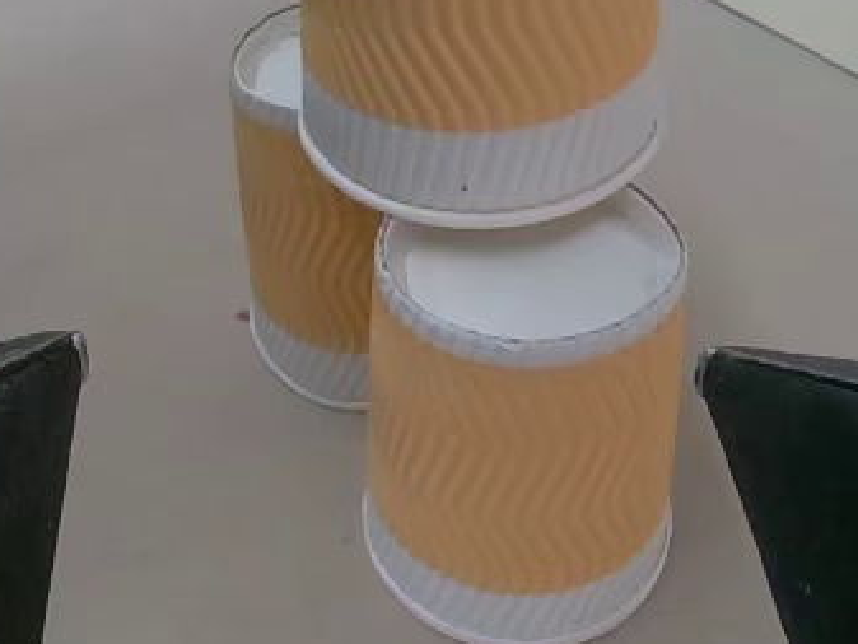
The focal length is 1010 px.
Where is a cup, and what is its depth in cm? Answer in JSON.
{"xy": [525, 344], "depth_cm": 16.0}
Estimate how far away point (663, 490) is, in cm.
19.2
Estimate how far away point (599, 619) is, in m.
0.201
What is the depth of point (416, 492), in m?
0.189
